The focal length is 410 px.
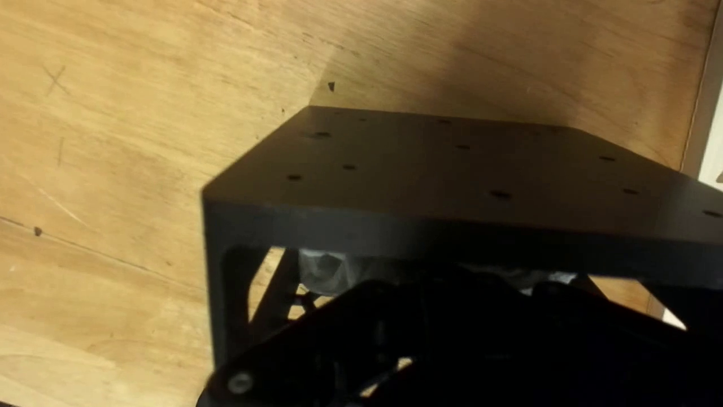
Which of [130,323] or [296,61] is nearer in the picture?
[296,61]

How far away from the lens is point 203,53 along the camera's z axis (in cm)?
20.3

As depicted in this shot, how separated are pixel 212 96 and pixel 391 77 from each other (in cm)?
9.1

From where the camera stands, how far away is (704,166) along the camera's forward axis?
198 mm

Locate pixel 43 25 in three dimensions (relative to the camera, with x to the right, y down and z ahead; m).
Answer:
(-0.156, -0.088, 0.202)

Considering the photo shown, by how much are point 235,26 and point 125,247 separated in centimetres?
14.4

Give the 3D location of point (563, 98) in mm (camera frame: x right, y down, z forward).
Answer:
(98, -52, 203)

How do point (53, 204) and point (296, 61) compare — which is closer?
point (296, 61)

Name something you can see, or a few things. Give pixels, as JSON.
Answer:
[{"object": "black box-shaped basket", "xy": [418, 175]}]

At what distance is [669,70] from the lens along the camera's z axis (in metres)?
0.196

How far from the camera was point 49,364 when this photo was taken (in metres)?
0.280

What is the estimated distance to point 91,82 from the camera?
8.30 inches

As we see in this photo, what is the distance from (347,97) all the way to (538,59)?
0.305 feet

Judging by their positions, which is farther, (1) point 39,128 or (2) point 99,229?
(2) point 99,229

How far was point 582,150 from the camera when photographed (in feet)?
0.512

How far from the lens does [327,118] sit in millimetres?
182

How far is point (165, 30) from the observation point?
0.657 feet

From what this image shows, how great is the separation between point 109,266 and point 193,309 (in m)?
0.055
